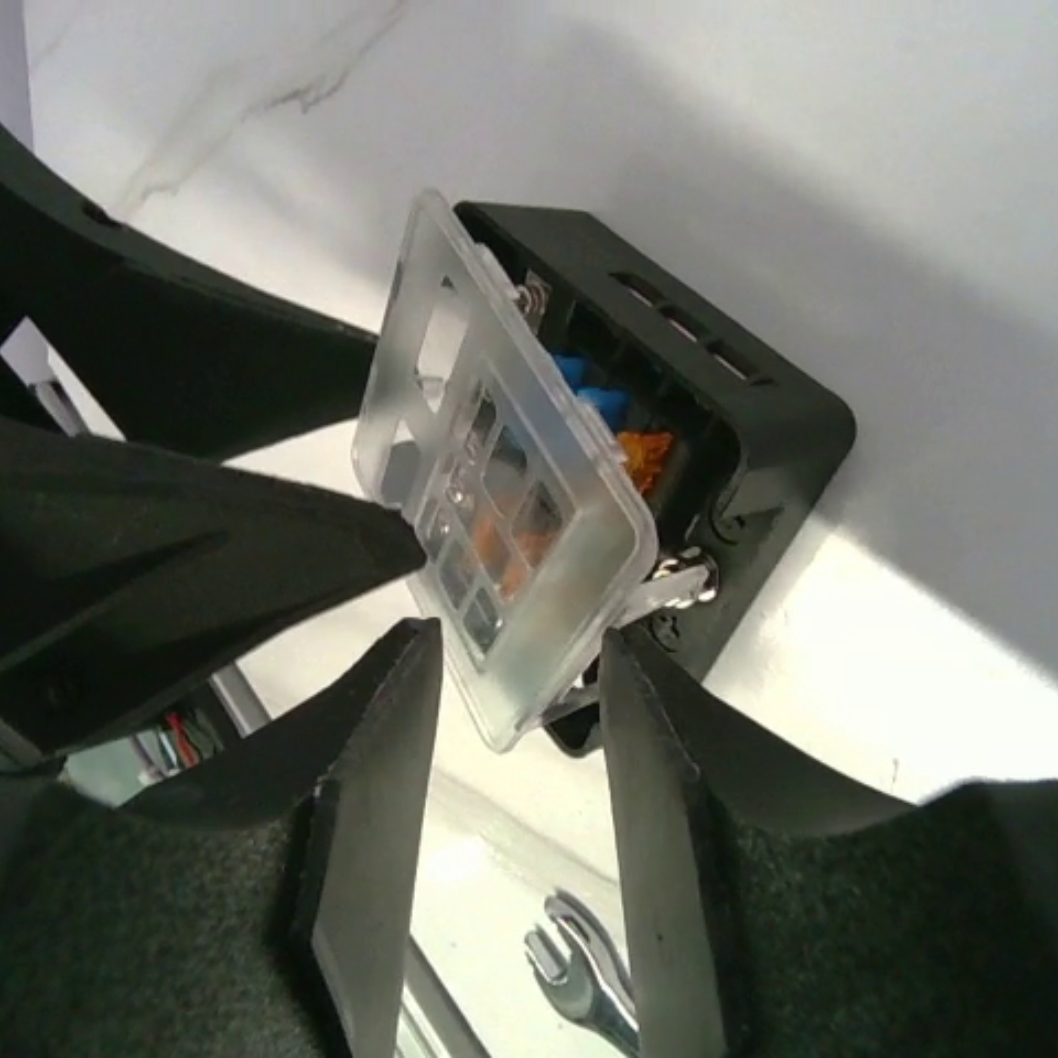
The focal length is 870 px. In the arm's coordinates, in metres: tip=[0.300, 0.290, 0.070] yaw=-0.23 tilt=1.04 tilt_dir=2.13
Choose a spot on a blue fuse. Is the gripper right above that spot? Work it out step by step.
Blue fuse: pixel (609, 402)
Where the gripper would land: (573, 620)
Gap right in the picture: about -0.004 m
Gap up in the picture: about 0.038 m
Picture right, in the arm's axes = (cos(yaw), sin(yaw)) = (cos(-0.23), sin(-0.23)) = (0.974, -0.228)
Picture up, in the arm's axes = (-sin(yaw), cos(yaw)) = (0.228, 0.974)
Move = gap right * picture right + gap up * picture up = -0.004 * (0.974, -0.228) + 0.038 * (0.228, 0.974) = (0.005, 0.038) m
Target = tip + move = (0.300, 0.290) + (0.005, 0.038) = (0.305, 0.328) m
Length of the move = sqrt(0.005^2 + 0.038^2) = 0.038 m
Lined up (within 0.02 m)? 0.038 >= 0.02, so no
